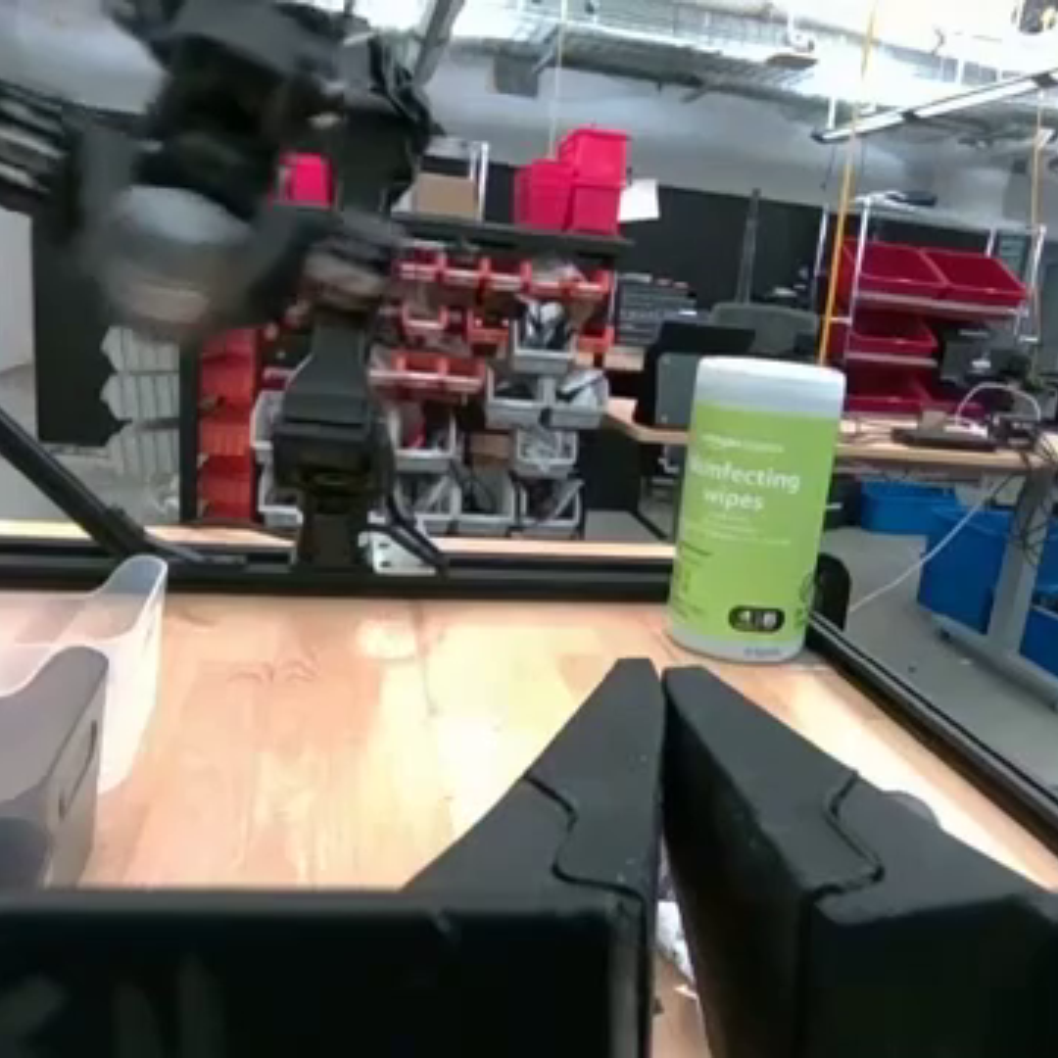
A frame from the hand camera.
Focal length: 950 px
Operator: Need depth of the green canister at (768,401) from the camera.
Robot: Looks like 65.5 centimeters.
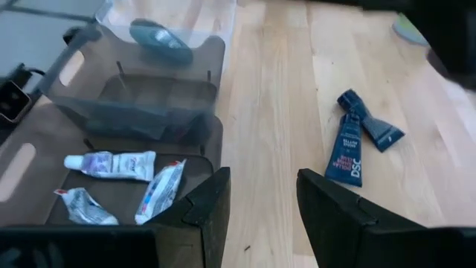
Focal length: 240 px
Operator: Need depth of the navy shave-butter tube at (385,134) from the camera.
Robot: Looks like 34.2 centimeters.
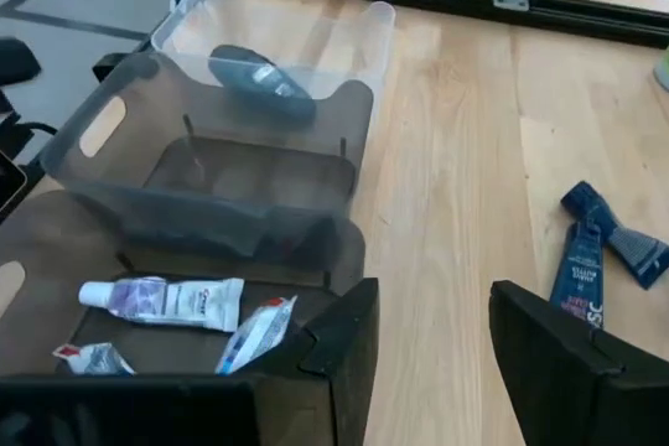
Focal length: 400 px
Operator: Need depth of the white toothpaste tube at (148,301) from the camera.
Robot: Looks like 26.1 centimeters.
